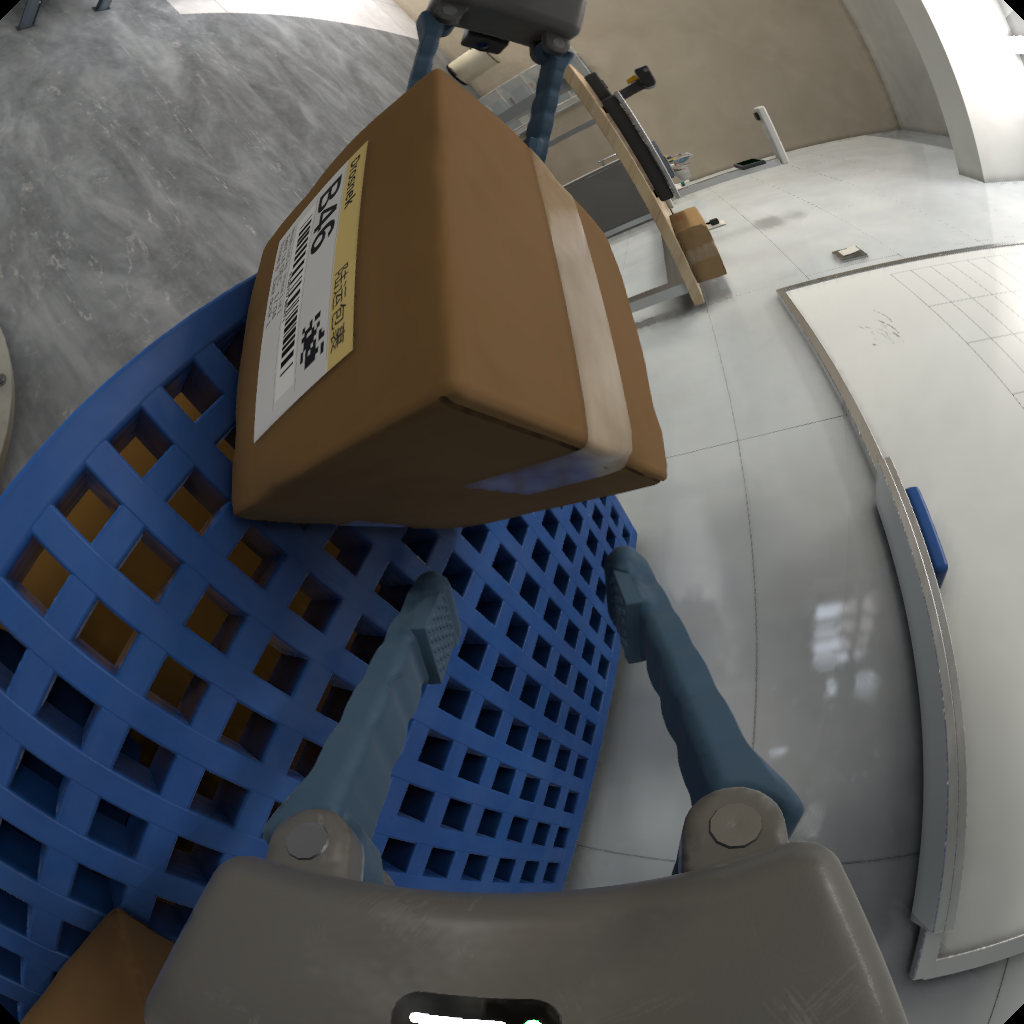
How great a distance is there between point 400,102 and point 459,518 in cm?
21.5

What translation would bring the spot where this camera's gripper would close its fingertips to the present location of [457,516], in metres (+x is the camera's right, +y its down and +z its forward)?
(-0.037, -0.033, 0.058)

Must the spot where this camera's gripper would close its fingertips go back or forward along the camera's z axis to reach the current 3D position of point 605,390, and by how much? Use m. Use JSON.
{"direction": "back", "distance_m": 0.024}

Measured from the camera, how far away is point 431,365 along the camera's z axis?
0.09m

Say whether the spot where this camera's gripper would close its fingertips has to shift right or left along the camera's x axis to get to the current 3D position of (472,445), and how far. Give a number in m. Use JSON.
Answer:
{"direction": "left", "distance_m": 0.018}

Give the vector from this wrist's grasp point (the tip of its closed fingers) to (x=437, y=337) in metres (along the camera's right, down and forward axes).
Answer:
(-0.023, -0.072, -0.088)

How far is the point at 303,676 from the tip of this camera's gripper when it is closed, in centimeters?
12.0

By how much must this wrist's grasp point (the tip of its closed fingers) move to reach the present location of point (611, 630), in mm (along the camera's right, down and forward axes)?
(106, 100, 295)

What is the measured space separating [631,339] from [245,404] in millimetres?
189

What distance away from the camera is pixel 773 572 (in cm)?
44.3

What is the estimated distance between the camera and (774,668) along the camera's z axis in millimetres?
372

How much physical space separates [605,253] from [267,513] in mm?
222

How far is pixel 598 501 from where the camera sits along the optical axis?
1.623ft

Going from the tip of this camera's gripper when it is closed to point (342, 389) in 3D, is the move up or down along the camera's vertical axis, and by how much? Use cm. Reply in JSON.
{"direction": "up", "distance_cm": 6.8}

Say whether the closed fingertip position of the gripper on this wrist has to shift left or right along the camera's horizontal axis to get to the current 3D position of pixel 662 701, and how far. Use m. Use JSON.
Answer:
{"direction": "right", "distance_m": 0.034}

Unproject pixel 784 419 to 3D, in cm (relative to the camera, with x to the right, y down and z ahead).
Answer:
(43.7, -14.8, 57.9)

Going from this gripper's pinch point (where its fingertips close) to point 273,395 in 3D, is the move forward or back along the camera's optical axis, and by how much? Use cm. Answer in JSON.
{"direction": "back", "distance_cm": 3.5}

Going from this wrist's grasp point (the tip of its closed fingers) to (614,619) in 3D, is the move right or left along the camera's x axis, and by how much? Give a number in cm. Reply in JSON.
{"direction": "right", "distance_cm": 3.3}

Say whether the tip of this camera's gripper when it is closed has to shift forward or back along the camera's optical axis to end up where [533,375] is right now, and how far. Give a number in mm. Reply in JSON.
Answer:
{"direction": "back", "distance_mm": 65}

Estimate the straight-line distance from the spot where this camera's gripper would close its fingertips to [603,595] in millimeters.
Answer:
317
